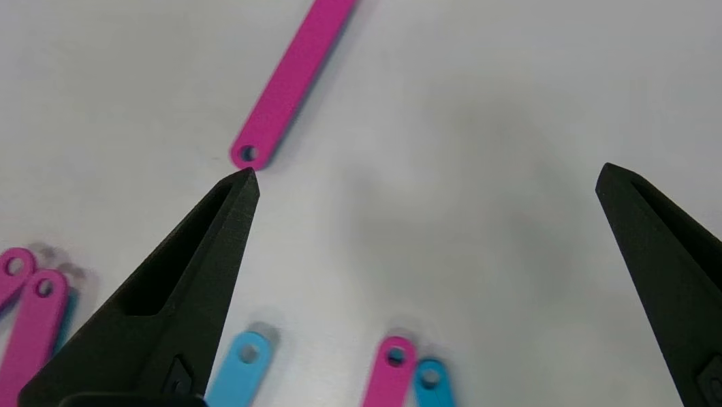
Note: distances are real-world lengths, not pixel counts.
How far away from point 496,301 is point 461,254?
1.19 inches

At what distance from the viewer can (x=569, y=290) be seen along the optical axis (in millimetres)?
224

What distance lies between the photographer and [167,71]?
26.4 cm

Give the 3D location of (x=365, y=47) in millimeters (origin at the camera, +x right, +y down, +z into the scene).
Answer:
(3, -91, 257)

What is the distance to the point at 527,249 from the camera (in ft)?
0.75

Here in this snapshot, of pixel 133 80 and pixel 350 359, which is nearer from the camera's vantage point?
pixel 350 359

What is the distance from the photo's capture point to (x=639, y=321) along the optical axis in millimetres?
219

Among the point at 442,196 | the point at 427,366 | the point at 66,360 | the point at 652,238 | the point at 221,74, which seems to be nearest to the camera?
the point at 66,360

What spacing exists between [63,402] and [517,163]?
220 millimetres

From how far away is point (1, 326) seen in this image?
0.24 meters

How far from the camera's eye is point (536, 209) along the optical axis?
23.3 centimetres

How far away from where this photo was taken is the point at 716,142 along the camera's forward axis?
0.23 m

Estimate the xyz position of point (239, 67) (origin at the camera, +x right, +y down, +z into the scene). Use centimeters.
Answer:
(-6.9, -7.9, 26.1)

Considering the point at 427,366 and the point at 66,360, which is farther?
the point at 427,366

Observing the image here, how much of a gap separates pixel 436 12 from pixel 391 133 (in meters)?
0.08

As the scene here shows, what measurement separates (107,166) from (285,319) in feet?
0.43

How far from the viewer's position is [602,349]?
218 mm

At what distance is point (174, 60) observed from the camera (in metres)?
0.27

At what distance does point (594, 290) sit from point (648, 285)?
0.14 meters

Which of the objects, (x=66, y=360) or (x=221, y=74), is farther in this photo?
(x=221, y=74)

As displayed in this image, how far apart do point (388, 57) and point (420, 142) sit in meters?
0.05

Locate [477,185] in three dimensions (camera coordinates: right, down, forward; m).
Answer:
(0.063, -0.010, 0.237)

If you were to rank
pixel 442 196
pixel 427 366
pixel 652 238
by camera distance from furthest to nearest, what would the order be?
pixel 442 196, pixel 427 366, pixel 652 238
